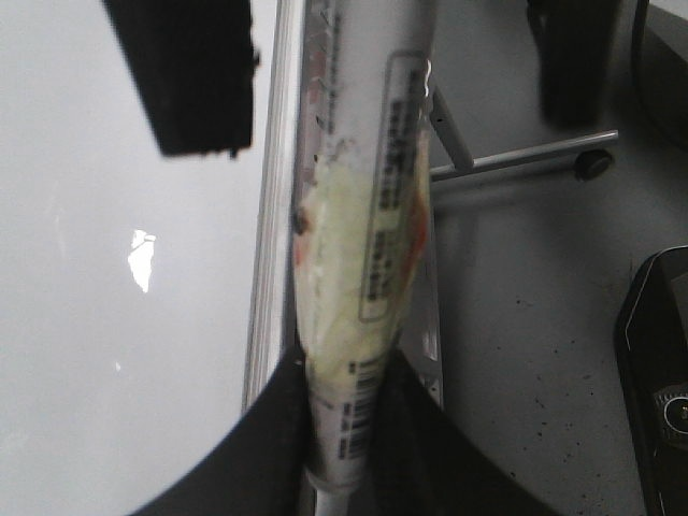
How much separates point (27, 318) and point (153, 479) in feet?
0.29

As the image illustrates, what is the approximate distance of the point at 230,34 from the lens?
7.8 cm

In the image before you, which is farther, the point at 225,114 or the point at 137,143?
the point at 137,143

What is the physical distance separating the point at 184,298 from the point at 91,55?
0.466 ft

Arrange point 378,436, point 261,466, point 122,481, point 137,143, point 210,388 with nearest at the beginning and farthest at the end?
1. point 261,466
2. point 378,436
3. point 122,481
4. point 210,388
5. point 137,143

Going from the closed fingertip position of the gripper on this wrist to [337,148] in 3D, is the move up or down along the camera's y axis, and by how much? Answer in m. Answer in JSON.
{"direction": "up", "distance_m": 0.046}

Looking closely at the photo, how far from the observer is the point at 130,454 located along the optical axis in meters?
0.23

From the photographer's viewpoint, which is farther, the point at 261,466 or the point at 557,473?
the point at 557,473

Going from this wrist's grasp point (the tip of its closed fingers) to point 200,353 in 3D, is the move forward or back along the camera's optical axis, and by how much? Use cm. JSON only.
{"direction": "forward", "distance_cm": 13.6}

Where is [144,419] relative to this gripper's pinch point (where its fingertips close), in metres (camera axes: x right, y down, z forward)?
(-0.087, 0.047, 0.117)

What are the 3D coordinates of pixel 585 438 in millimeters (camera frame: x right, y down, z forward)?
(413, 346, 918)

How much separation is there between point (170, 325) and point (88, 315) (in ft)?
0.12

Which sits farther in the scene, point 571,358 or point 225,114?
point 571,358

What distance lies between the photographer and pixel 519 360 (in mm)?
1003

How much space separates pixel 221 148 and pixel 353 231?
2.4 centimetres

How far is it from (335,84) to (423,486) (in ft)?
0.18

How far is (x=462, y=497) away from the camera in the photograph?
6.5 cm

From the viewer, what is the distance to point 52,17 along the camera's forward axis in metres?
0.29

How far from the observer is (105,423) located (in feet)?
0.74

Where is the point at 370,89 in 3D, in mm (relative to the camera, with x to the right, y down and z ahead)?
(4, -21, 76)

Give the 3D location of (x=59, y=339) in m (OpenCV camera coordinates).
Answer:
(-0.124, 0.045, 0.233)

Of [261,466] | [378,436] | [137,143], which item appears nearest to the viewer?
[261,466]

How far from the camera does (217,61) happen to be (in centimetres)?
7.9

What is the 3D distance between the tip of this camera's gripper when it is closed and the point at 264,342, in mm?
157

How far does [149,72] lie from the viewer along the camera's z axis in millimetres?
81

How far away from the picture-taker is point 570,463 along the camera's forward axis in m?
0.92

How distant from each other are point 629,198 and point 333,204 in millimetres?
1112
